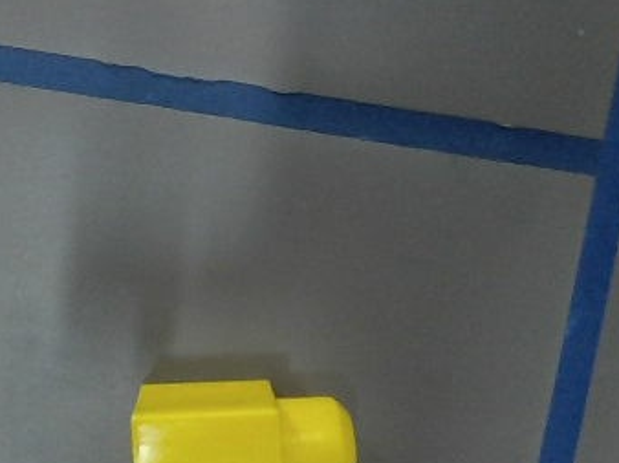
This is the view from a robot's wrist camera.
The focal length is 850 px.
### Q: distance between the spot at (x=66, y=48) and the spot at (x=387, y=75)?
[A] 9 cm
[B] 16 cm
A

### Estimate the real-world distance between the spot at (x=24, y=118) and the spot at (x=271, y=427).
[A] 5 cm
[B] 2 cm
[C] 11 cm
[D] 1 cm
C

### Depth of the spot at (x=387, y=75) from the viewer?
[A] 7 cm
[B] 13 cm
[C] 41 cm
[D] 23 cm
D

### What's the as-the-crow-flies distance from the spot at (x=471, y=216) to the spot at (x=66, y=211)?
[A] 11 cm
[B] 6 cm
A

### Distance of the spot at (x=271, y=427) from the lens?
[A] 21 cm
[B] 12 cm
A

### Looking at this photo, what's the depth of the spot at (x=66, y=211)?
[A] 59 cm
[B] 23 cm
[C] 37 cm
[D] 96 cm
B

